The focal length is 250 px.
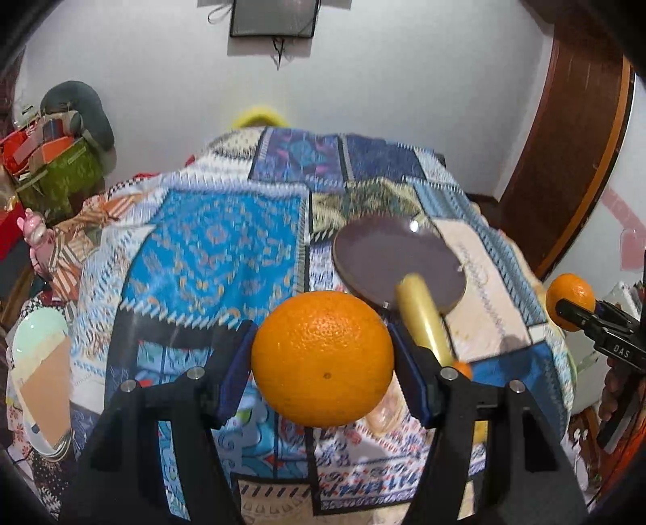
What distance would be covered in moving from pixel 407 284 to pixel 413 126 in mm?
1468

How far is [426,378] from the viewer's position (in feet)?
0.233

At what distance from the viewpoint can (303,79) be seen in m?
1.021

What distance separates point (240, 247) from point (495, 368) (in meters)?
0.358

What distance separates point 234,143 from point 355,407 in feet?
1.769

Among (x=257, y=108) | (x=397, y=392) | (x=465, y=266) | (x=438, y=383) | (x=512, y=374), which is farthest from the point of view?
(x=257, y=108)

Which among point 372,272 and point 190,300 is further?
point 372,272

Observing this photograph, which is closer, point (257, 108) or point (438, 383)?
point (438, 383)

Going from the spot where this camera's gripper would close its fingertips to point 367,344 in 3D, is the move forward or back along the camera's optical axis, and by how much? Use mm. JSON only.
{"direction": "back", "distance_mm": 41}

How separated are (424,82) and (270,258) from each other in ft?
4.841

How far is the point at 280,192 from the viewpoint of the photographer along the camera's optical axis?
42.8cm

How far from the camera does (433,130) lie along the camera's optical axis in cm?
135.8

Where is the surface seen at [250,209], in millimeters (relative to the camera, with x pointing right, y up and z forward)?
(-116, 80, 375)

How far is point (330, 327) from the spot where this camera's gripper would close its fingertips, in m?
0.043

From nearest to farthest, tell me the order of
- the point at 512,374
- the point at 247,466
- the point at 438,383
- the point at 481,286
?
1. the point at 438,383
2. the point at 247,466
3. the point at 512,374
4. the point at 481,286

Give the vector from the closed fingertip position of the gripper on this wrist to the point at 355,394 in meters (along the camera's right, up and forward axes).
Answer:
(0.012, -0.015, -0.049)

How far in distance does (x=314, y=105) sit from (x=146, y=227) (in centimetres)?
118.0

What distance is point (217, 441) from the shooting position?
14.9 centimetres

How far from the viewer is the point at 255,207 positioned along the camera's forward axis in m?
0.383

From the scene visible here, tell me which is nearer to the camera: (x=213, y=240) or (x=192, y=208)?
(x=213, y=240)

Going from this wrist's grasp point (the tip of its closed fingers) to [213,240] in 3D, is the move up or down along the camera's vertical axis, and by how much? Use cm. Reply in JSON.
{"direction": "up", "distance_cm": 6.0}

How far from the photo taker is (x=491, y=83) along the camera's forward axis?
3.610ft

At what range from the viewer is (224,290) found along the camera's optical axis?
0.843 ft

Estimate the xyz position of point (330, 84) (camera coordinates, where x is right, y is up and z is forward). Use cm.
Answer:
(3.8, 92.5, 106.7)

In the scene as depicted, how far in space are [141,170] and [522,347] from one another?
1.732 meters

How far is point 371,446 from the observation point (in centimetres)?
16.7

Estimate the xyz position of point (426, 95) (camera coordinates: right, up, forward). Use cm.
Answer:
(62.3, 100.4, 117.0)
